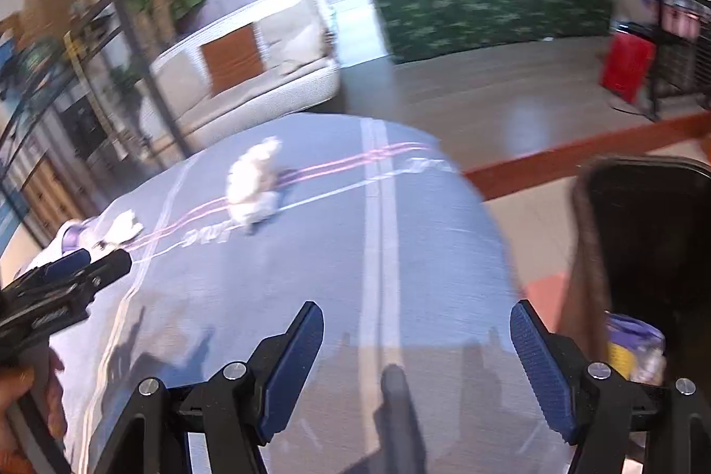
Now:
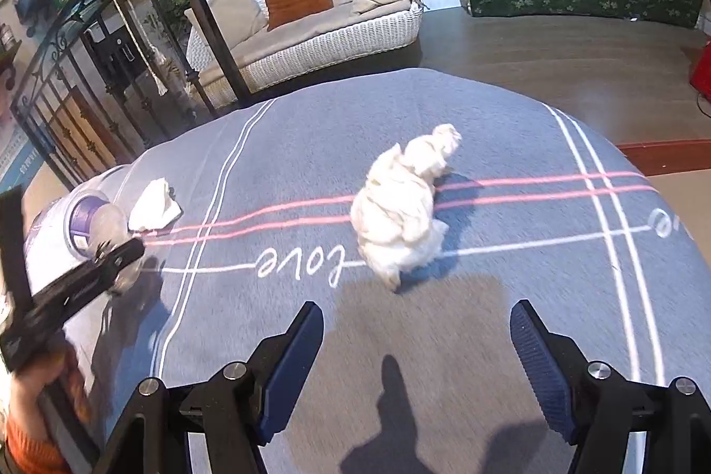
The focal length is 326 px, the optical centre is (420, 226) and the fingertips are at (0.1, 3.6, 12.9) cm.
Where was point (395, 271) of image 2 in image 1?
[246, 219]
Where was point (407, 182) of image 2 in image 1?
[247, 169]
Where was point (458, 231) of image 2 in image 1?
[286, 197]
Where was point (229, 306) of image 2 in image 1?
[166, 268]
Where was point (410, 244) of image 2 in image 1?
[249, 200]
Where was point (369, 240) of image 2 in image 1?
[230, 203]
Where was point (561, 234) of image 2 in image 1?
[343, 186]
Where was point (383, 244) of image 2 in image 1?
[236, 204]
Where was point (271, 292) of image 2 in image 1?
[189, 254]
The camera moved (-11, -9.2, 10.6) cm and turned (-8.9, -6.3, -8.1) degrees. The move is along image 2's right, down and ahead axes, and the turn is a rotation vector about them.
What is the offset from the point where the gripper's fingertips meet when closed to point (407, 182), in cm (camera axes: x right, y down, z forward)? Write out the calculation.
Same point in image 1: (247, 169)
Lens distortion: too large to triangulate
Estimated depth: about 15.4 cm
Right of the camera = (x - centre x) * depth / focal length = (407 - 420) * 15.4 / 326 = -0.6 cm
Down from the camera = (y - centre y) * depth / focal length = (182 - 226) * 15.4 / 326 = -2.1 cm
From the fingertips = (right, down, depth) - fingertips = (-0.6, -2.1, 15.4) - (0.1, 3.6, 12.9) = (-0.7, -5.7, 2.5) cm
If I closed now, would that point be between the fingertips? no
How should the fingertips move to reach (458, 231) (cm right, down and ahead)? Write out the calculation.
Same point in image 1: (286, 197)
Lens distortion: too large to triangulate
Estimated depth: about 19.1 cm
Right of the camera = (x - centre x) * depth / focal length = (458 - 420) * 19.1 / 326 = 2.2 cm
Down from the camera = (y - centre y) * depth / focal length = (231 - 226) * 19.1 / 326 = 0.3 cm
From the fingertips = (right, down, depth) - fingertips = (2.2, 0.3, 19.1) - (0.1, 3.6, 12.9) = (2.1, -3.3, 6.2) cm
If I closed now, would that point be between the fingertips? no
